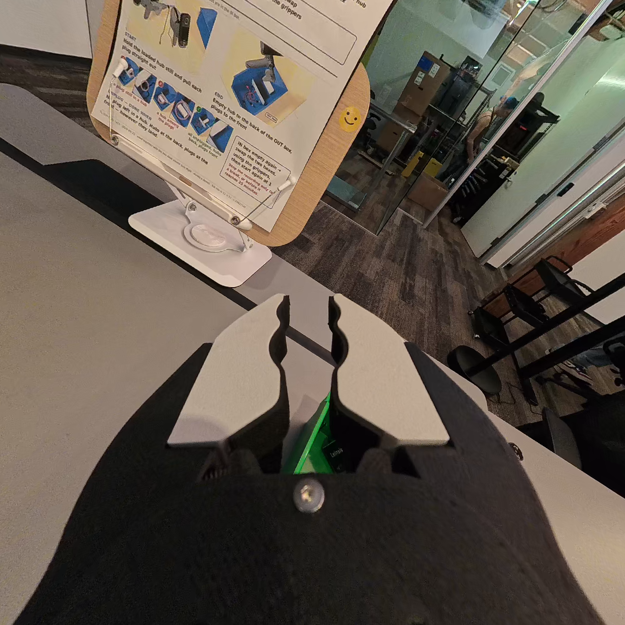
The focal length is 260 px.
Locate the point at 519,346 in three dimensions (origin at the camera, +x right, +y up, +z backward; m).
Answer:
(1.251, -0.208, -1.589)

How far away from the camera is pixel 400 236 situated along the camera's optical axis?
3032mm

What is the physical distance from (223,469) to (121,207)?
0.561m

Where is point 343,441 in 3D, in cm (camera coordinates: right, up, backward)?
(0.9, -3.7, -7.6)

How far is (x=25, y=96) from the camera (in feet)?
1.811

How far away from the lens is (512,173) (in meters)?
3.778

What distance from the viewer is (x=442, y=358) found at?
1827 mm

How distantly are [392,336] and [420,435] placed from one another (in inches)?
1.55

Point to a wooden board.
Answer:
[355, 91]

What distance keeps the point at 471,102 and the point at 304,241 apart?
4934mm

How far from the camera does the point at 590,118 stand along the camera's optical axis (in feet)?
9.685

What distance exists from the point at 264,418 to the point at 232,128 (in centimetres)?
37.8

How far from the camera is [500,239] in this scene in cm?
351.8

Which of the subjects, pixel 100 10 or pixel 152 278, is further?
pixel 100 10

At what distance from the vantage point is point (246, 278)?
19.06 inches

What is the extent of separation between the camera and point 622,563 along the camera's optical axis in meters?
0.474

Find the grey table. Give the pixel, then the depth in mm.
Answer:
(84, 304), 335 mm

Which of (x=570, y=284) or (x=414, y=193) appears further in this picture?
(x=414, y=193)

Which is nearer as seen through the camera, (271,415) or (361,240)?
(271,415)
